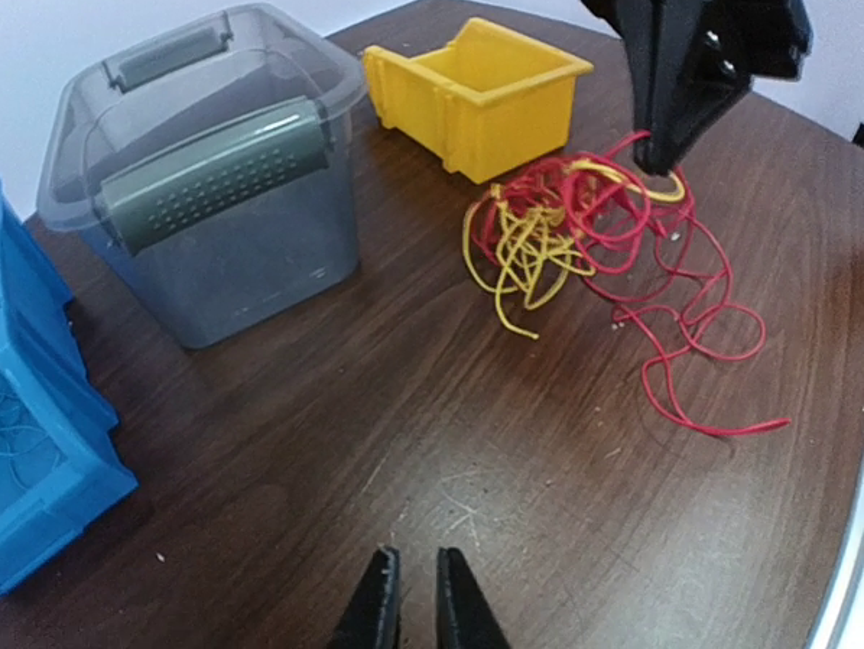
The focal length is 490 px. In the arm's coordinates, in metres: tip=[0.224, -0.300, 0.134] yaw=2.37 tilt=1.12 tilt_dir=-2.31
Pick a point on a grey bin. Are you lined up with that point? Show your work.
Grey bin: pixel (197, 161)
Where the gripper would land if lowered straight down: (440, 613)
Gap right in the picture ≈ -0.084 m
Gap up in the picture ≈ 0.133 m
Picture right, in the arm's axes = (cos(yaw), sin(yaw)) = (cos(2.37), sin(2.37)) = (-0.717, 0.697)
Picture up, in the arm's axes = (-sin(yaw), cos(yaw)) = (-0.697, -0.717)
Move = gap right × picture right + gap up × picture up = -0.084 × (-0.717, 0.697) + 0.133 × (-0.697, -0.717) = (-0.032, -0.154) m
New position = tip + move = (0.224, -0.300) + (-0.032, -0.154) = (0.192, -0.454) m
Distance to move = √((-0.032)² + (-0.154)²) = 0.157 m
Lined up (within 0.02 m)? 0.157 ≥ 0.02, so no
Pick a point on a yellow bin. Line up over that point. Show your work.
Yellow bin: pixel (483, 100)
Where the gripper would land if lowered straight down: (440, 613)
Gap right in the picture ≈ 0.039 m
Gap up in the picture ≈ 0.272 m
Picture right, in the arm's axes = (cos(yaw), sin(yaw)) = (cos(2.37), sin(2.37)) = (-0.717, 0.697)
Picture up, in the arm's axes = (-sin(yaw), cos(yaw)) = (-0.697, -0.717)
Move = gap right × picture right + gap up × picture up = 0.039 × (-0.717, 0.697) + 0.272 × (-0.697, -0.717) = (-0.218, -0.168) m
New position = tip + move = (0.224, -0.300) + (-0.218, -0.168) = (0.006, -0.468) m
Distance to move = √((-0.218)² + (-0.168)²) = 0.275 m
Lined up to begin with (within 0.02 m)? 0.275 ≥ 0.02, so no
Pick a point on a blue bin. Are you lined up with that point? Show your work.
Blue bin: pixel (31, 469)
Where the gripper would land if lowered straight down: (440, 613)
Gap right in the picture ≈ -0.255 m
Gap up in the picture ≈ 0.054 m
Picture right, in the arm's axes = (cos(yaw), sin(yaw)) = (cos(2.37), sin(2.37)) = (-0.717, 0.697)
Picture up, in the arm's axes = (-sin(yaw), cos(yaw)) = (-0.697, -0.717)
Move = gap right × picture right + gap up × picture up = -0.255 × (-0.717, 0.697) + 0.054 × (-0.697, -0.717) = (0.145, -0.216) m
New position = tip + move = (0.224, -0.300) + (0.145, -0.216) = (0.369, -0.516) m
Distance to move = √(0.145² + (-0.216)²) = 0.260 m
Lined up (within 0.02 m)? 0.260 ≥ 0.02, so no
